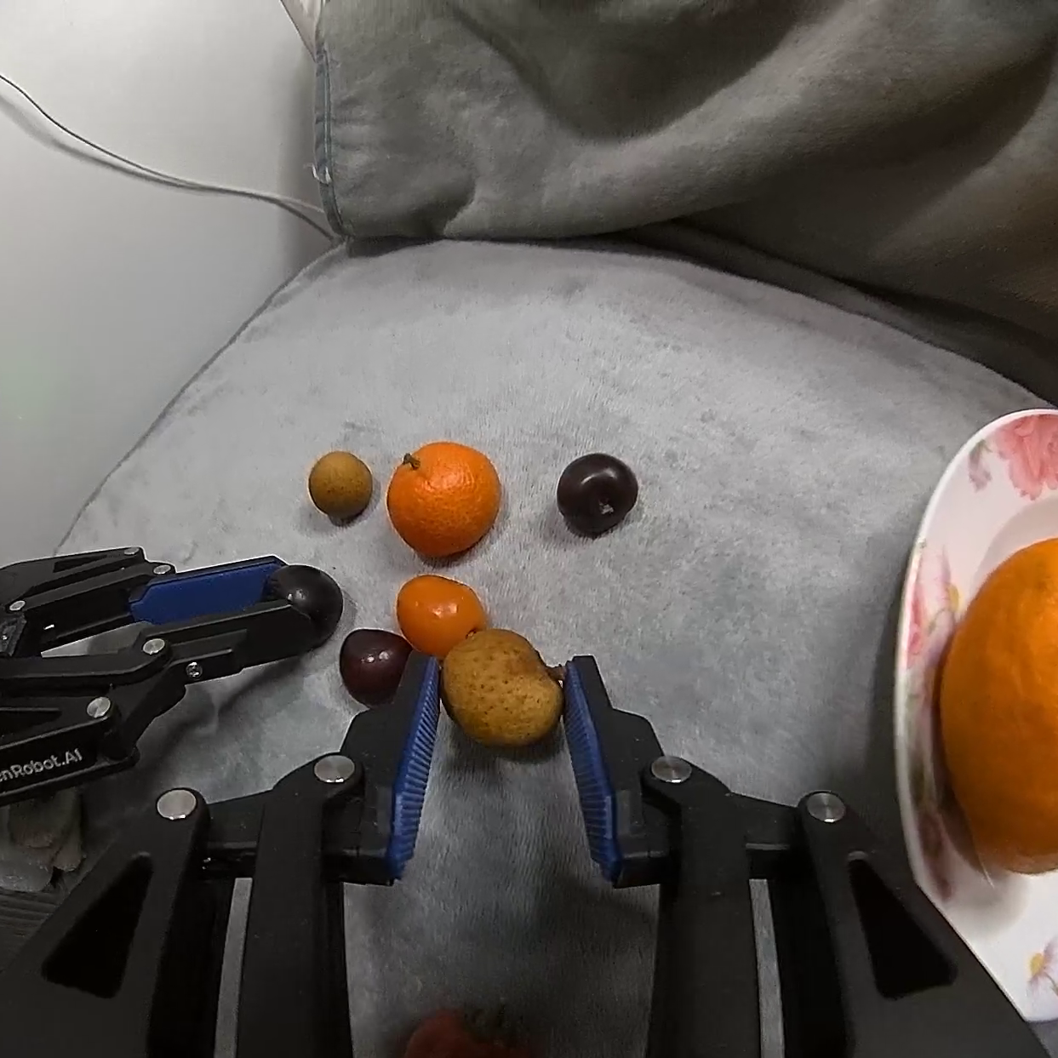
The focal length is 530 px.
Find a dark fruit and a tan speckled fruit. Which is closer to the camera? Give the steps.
Dark fruit: at (597, 489), depth ≈ 15.0 cm
Tan speckled fruit: at (501, 693), depth ≈ 11.2 cm
Compare the depths: 11.2 < 15.0
Answer: tan speckled fruit
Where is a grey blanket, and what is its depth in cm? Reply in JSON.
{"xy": [786, 431], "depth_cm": 15.4}
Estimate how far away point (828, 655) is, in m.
0.117
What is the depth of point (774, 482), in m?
0.147
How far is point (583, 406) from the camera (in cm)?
18.7
